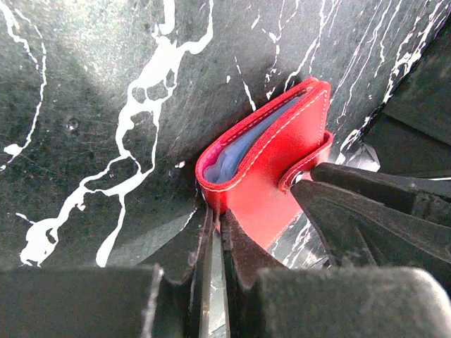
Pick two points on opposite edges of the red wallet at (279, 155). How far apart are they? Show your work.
Actual size ≈ 7.5 cm
Endpoints: (221, 214), (328, 107)
Size in the image = sqrt((328 - 221)^2 + (214 - 107)^2) = 151 px
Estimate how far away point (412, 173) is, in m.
0.219
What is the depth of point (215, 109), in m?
0.122
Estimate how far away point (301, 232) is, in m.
0.295
